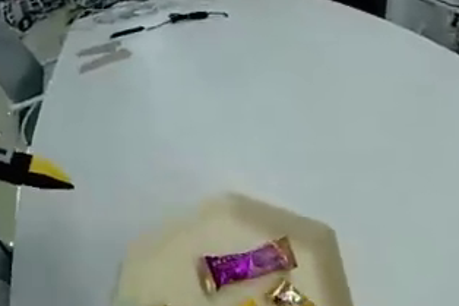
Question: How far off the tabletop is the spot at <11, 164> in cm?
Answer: 12.4 cm

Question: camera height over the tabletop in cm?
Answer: 26.8 cm

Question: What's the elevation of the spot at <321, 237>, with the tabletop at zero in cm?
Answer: 2.7 cm

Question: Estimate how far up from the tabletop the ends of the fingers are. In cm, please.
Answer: 14.0 cm

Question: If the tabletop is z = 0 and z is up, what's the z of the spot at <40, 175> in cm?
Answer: 10.5 cm

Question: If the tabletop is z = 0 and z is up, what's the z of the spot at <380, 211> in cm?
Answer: 0.0 cm

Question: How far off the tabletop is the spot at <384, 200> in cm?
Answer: 0.0 cm

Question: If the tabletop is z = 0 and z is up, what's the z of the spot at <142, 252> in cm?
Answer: 2.2 cm

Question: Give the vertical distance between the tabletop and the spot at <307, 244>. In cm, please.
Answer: 1.5 cm

